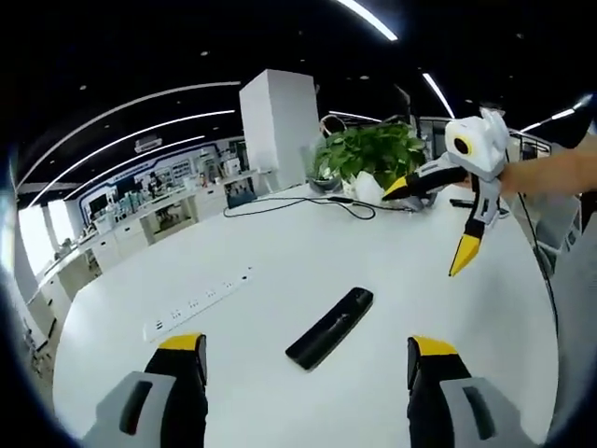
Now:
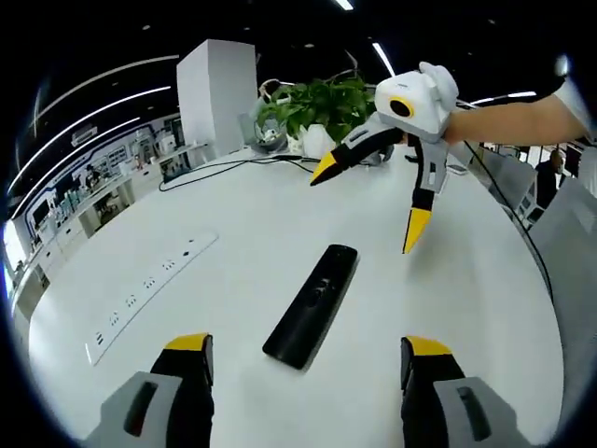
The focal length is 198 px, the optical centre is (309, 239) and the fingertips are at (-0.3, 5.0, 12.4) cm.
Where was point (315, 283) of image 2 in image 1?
[335, 314]
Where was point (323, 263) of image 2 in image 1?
[345, 300]
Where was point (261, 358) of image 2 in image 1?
[283, 359]
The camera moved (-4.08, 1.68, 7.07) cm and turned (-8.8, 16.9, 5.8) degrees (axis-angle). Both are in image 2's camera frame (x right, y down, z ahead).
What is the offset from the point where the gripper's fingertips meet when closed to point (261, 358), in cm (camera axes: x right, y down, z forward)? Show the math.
In image 1: (283, 359)
Lens distortion: too large to triangulate
Depth by eye ≈ 14.5 cm
Right of the camera ≈ -4.2 cm
Down from the camera ≈ 10.3 cm
From the fingertips = (right, down, depth) - fingertips = (-4.2, 10.3, 14.5) - (-0.3, 5.0, 12.4) = (-3.9, 5.3, 2.1) cm
Between the fingers? no
